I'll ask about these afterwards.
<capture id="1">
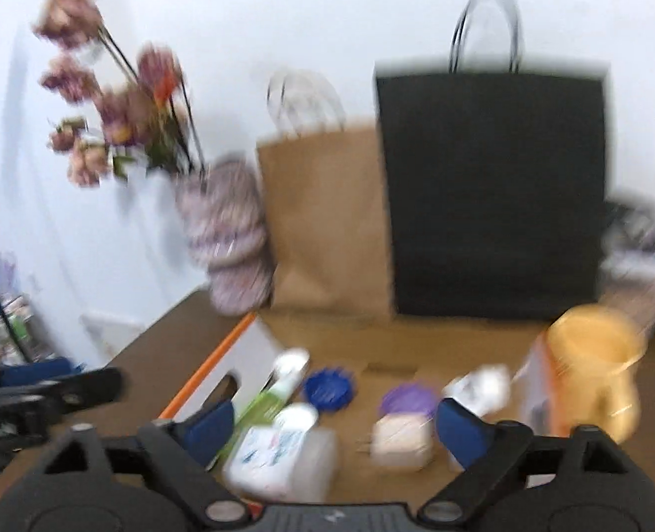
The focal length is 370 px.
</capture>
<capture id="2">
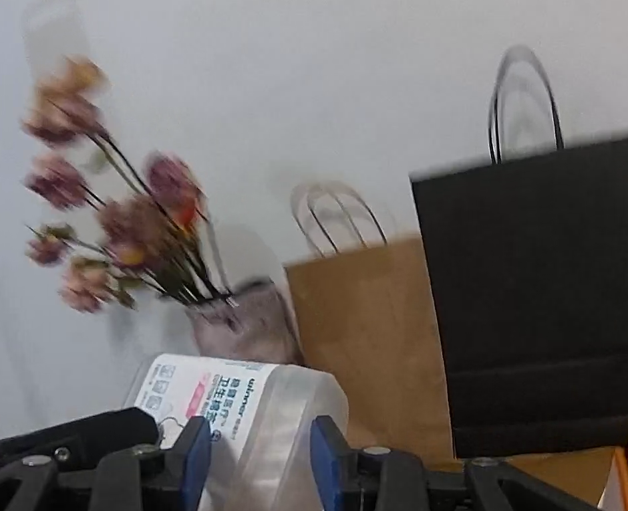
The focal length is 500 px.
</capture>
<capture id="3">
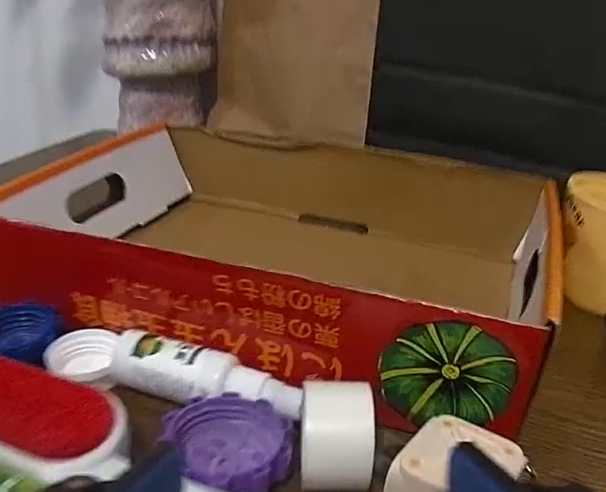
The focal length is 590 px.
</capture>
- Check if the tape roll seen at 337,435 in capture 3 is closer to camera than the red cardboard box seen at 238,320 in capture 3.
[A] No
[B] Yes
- [B] Yes
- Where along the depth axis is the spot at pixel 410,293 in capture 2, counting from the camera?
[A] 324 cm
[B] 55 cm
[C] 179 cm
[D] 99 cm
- [B] 55 cm
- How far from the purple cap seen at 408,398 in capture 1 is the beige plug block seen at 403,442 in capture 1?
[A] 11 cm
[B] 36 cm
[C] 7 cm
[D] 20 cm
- [C] 7 cm
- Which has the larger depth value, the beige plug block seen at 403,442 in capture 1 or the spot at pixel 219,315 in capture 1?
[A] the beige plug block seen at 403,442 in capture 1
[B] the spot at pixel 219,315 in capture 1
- [B] the spot at pixel 219,315 in capture 1
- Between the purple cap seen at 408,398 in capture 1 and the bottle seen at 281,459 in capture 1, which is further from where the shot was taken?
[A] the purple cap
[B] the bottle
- [A] the purple cap
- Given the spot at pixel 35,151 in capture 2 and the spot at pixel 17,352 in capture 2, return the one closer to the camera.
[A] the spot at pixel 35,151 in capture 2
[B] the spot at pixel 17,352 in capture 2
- [A] the spot at pixel 35,151 in capture 2
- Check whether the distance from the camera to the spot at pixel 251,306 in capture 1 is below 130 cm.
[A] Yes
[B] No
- [A] Yes
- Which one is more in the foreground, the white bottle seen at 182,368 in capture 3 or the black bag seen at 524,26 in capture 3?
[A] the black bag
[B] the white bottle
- [B] the white bottle
